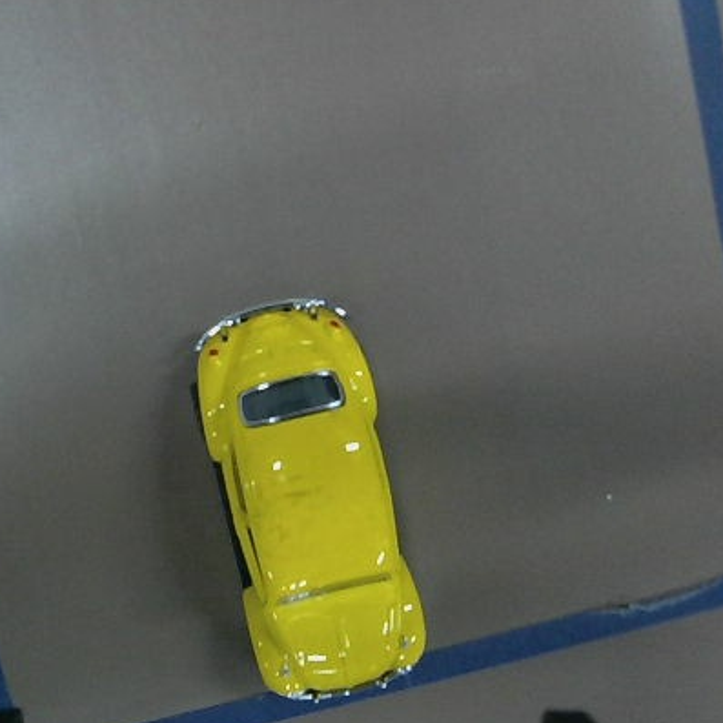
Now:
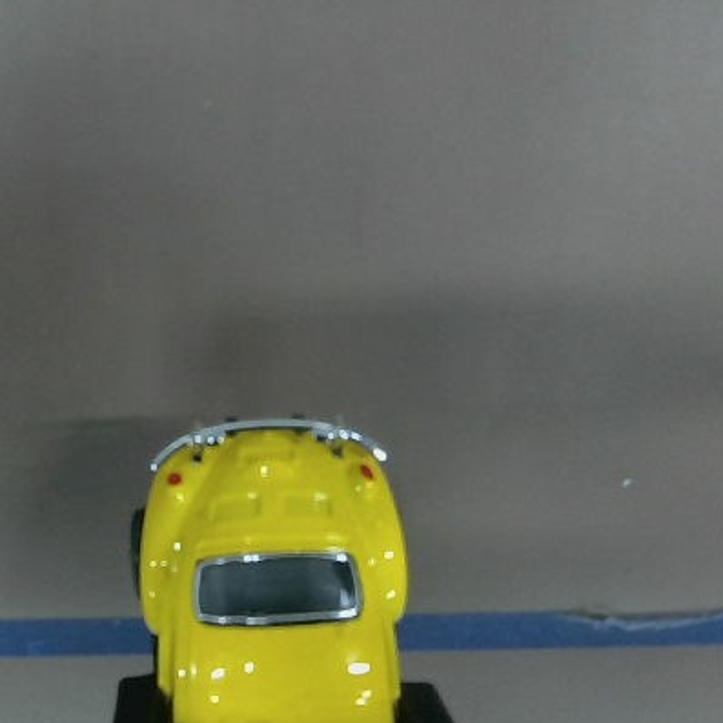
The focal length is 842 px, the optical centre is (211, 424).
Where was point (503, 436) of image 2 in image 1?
[505, 487]
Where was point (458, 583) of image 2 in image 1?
[507, 605]
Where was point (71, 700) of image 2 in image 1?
out of view
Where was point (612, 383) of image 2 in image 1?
[572, 430]
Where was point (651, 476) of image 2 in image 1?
[624, 489]
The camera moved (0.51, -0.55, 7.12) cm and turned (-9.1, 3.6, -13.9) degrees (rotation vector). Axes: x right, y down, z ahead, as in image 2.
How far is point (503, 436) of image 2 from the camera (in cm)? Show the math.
In image 1: (505, 487)
Lens distortion: small
Corrected for the turn = (505, 487) rotated by (9.1, -3.6, 13.9) degrees = (439, 415)
Parallax in x = 439 − 503 = -64 px
Pixels from centre = 439 − 211 = 228 px
Depth = (focal length × move right − pixels from centre × move ahead) ÷ parallax = (842 × 0.51 − 228 × 7.12) ÷ (-64) = (429.42 − 1623.36) ÷ (-64) = -1193.94 ÷ (-64) = 18.7 cm
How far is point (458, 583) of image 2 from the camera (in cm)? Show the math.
In image 1: (507, 605)
Lens distortion: small
Corrected for the turn = (507, 605) rotated by (9.1, -3.6, 13.9) degrees = (408, 524)
Parallax in y = 524 − 583 = -59 px
Pixels from centre = 524 − 424 = 100 px
Depth = (focal length × move down − pixels from centre × move ahead) ÷ parallax = (842 × (-0.55) − 100 × 7.12) ÷ (-59) = (-463.1 − 712) ÷ (-59) = -1175.1 ÷ (-59) = 19.9 cm
